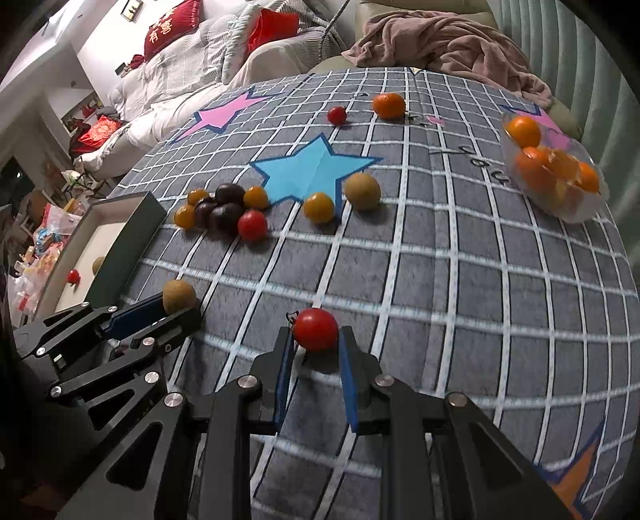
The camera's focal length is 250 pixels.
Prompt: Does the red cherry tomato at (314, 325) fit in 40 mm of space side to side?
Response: Yes.

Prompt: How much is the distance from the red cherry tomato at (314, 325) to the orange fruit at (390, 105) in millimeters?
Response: About 248 mm.

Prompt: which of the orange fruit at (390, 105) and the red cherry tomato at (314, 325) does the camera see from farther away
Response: The orange fruit.

